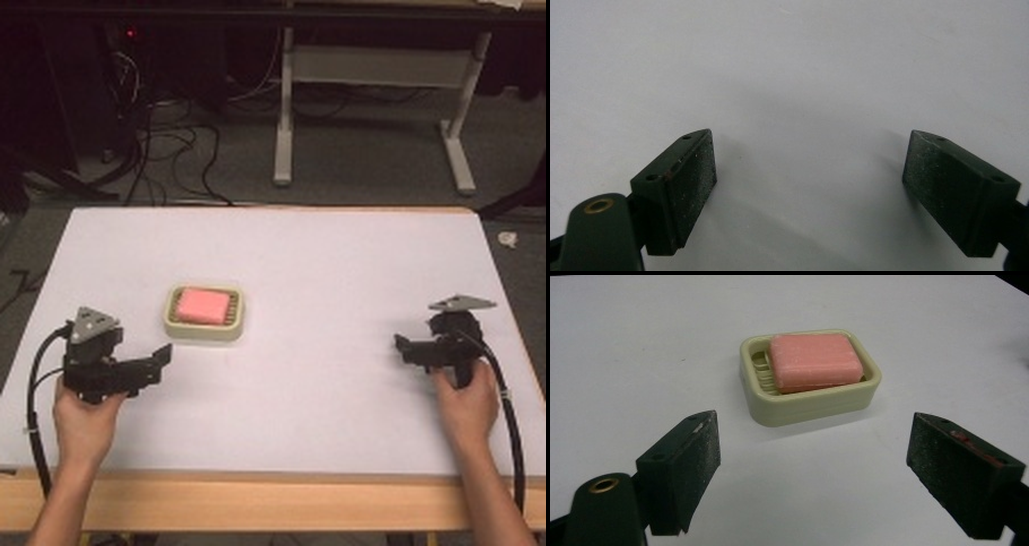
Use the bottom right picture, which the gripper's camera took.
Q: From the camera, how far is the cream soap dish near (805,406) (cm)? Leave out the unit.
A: 20.8
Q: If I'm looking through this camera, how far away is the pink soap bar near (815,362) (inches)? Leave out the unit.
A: 8.1
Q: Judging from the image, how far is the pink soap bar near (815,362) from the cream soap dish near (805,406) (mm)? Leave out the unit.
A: 38
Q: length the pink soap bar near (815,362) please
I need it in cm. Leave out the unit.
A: 7.5
